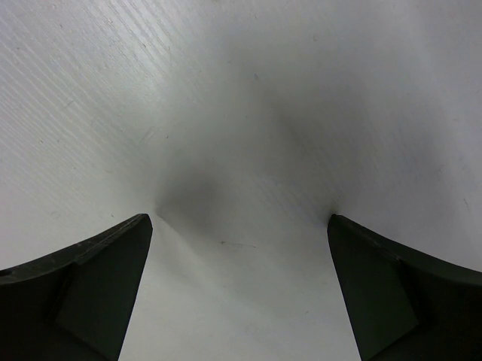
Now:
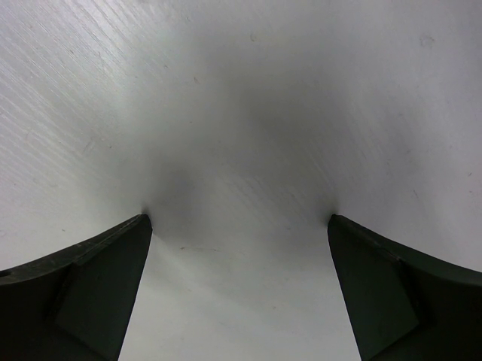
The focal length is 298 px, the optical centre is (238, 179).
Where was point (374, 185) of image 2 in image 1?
[422, 190]
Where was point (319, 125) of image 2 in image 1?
[372, 126]
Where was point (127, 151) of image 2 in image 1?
[182, 142]
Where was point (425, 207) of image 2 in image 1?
[475, 217]
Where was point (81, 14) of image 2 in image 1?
[158, 11]
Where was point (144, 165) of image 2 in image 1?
[197, 156]
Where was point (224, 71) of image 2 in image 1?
[283, 69]
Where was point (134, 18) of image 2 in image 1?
[205, 16]
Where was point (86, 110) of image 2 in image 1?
[149, 100]
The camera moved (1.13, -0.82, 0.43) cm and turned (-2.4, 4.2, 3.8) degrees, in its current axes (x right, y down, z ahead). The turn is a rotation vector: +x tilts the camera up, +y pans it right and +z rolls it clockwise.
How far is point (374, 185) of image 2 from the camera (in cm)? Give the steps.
In image 1: (422, 190)
Lens distortion: small
Without the rotation = (422, 190) rotated by (2.4, -4.2, -3.8) degrees = (393, 166)
Disparity in x = 393 − 374 = 19 px
Pixels from centre = 393 − 238 = 155 px
Depth = (focal length × move right − pixels from centre × move ahead) / disparity = (298 × 1.13 − 155 × 0.43) / 19 = (336.74 − 66.65) / 19 = 270.09 / 19 = 14.2 cm
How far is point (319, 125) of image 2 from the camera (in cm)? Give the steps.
In image 1: (372, 126)
Lens distortion: small
Without the rotation = (372, 126) rotated by (2.4, -4.2, -3.8) degrees = (344, 107)
Disparity in x = 344 − 319 = 25 px
Pixels from centre = 344 − 238 = 106 px
Depth = (focal length × move right − pixels from centre × move ahead) / disparity = (298 × 1.13 − 106 × 0.43) / 25 = (336.74 − 45.58) / 25 = 291.16 / 25 = 11.6 cm
